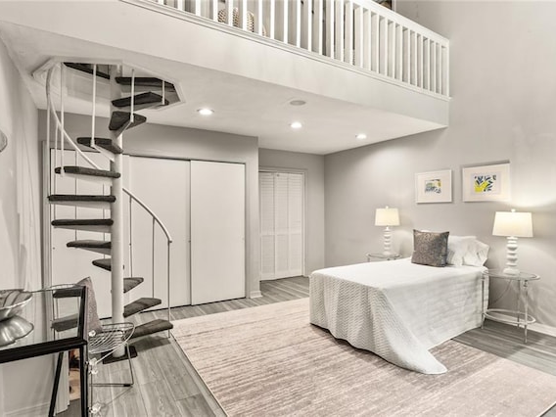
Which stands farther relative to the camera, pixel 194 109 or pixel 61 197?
pixel 194 109

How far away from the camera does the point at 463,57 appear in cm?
394

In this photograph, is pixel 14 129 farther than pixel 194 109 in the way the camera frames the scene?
No

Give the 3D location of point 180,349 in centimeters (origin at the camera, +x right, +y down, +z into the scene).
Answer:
(-89, 128, 289)

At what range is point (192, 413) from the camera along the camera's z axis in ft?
6.58

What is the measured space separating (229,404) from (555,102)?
4010mm

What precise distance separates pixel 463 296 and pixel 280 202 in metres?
3.24

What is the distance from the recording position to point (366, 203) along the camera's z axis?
526cm

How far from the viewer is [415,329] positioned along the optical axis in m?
2.82

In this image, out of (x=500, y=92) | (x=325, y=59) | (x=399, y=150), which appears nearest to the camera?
(x=325, y=59)

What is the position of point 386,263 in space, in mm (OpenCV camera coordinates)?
(1234, 632, 3639)

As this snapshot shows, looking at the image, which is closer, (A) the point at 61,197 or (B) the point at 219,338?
(A) the point at 61,197

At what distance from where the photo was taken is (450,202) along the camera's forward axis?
406 centimetres

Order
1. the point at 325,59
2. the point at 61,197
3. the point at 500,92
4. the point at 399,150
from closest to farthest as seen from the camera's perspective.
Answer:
the point at 61,197 → the point at 325,59 → the point at 500,92 → the point at 399,150

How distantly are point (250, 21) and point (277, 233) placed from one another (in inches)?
135

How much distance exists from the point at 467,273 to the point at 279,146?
3.29 metres

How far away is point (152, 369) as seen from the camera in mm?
2530

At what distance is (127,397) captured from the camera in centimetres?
215

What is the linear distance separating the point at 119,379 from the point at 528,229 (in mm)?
3819

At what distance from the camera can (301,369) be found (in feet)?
8.19

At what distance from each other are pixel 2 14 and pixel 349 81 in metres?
2.65

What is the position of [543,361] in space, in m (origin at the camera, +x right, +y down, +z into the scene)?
(2.19, 1.26, 2.63)

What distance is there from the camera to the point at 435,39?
4.00m
